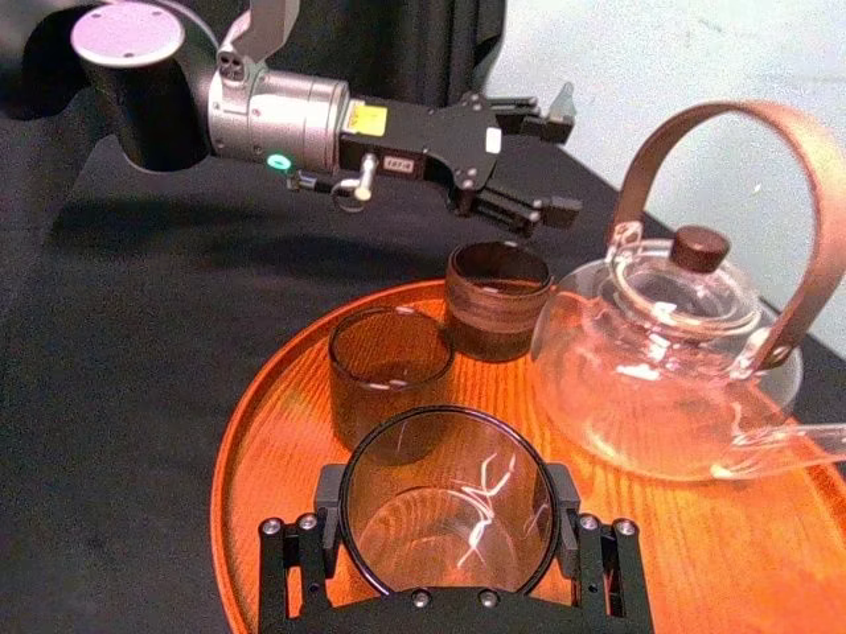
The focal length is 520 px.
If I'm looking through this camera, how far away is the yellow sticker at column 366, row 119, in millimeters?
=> 317 millimeters
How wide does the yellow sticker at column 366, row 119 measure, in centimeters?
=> 2.2 centimeters
